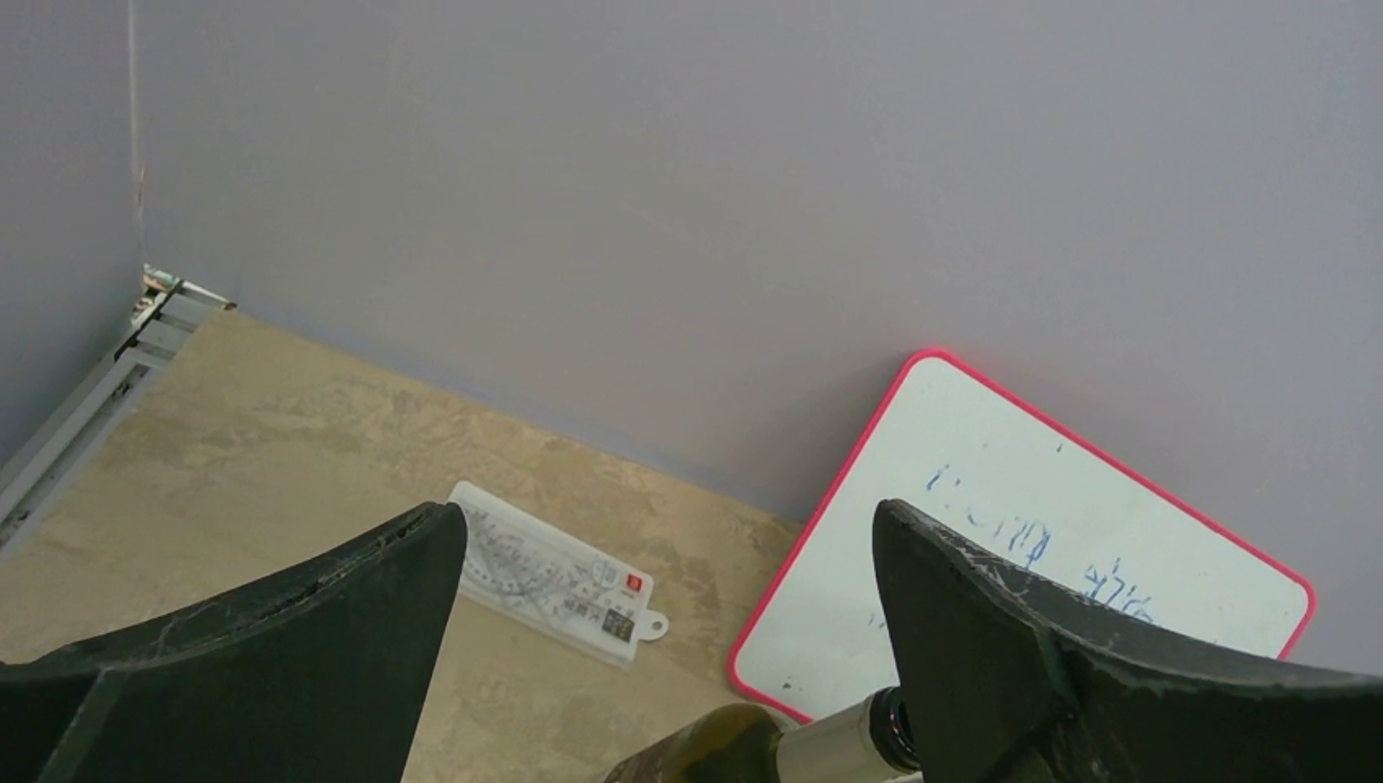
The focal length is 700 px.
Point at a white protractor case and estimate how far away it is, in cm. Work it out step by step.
Pixel: (535, 571)
Edge pixels: (526, 624), (571, 537)
Apparent size = √((571 - 526)² + (624 - 537)²) = 98 px
Real size ≈ 7.5 cm
Depth = focal length · real size / apparent size = 700 · 7.5 / 98 = 53.6 cm
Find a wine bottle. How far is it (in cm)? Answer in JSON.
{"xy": [741, 746], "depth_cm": 30.3}
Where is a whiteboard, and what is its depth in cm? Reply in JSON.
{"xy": [963, 452], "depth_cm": 53.0}
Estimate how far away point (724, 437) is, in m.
0.61
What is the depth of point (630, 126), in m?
0.42
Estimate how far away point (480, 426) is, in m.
0.58
